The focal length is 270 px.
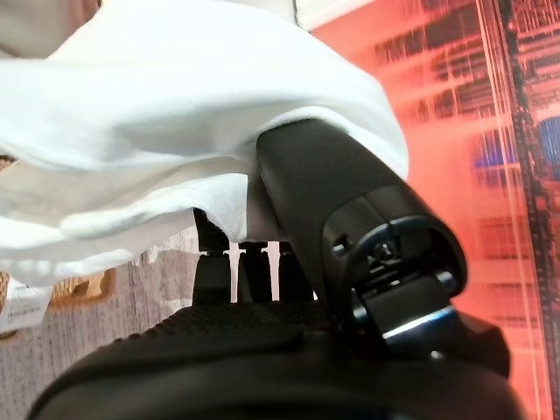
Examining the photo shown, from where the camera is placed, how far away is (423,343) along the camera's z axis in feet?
0.161

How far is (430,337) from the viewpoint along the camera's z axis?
49 mm

